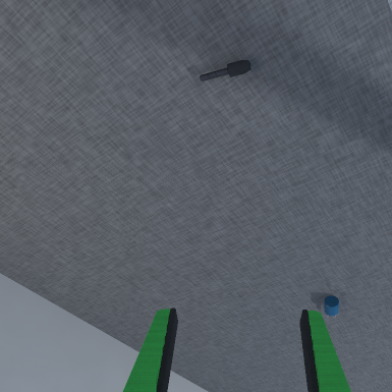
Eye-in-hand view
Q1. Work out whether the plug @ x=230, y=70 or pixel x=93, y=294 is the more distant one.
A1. Pixel x=93, y=294.

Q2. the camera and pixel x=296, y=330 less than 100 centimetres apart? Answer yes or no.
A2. Yes.

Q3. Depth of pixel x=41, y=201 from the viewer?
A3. Roughly 51.9 centimetres.

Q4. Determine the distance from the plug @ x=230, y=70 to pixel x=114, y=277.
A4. Roughly 40.6 centimetres.

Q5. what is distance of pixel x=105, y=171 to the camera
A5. Roughly 47.0 centimetres.

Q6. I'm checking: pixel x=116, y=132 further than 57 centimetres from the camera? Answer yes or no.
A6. No.

